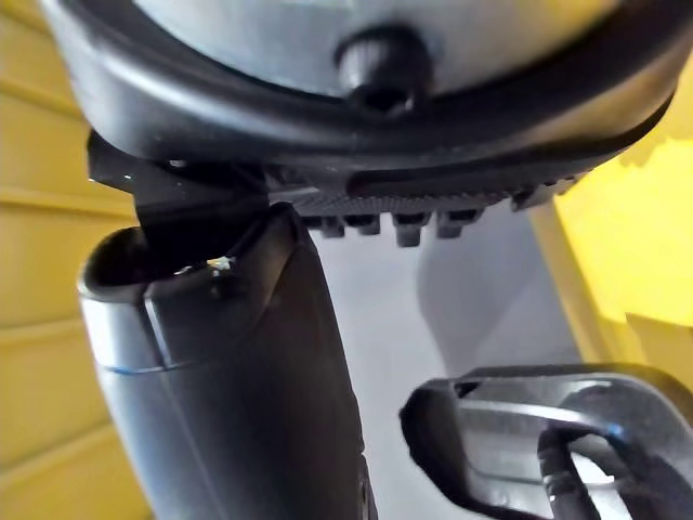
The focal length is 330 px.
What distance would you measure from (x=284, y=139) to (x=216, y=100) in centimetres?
1.2

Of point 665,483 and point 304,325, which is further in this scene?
point 665,483

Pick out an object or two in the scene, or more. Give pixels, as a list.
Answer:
- held housing [540,432]

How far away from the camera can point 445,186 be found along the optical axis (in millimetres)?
72

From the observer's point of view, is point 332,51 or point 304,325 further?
point 304,325

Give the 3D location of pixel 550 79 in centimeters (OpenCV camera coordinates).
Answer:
(3.0, -2.9, 5.0)

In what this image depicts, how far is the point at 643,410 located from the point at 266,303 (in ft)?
0.630

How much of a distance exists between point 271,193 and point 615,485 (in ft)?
0.684

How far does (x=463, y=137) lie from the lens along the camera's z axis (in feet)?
0.180

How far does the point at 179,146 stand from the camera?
0.061 meters

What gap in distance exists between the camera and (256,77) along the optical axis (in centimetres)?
5.3

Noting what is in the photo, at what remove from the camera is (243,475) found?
2.44 inches

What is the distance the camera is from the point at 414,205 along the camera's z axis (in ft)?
0.277

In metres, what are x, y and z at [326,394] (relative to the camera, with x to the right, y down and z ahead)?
(-0.006, 0.030, 0.075)

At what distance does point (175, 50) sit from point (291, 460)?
75 mm

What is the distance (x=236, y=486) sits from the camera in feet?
0.204

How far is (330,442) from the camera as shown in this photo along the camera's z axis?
7.3 cm

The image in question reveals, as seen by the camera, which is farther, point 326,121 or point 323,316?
point 323,316
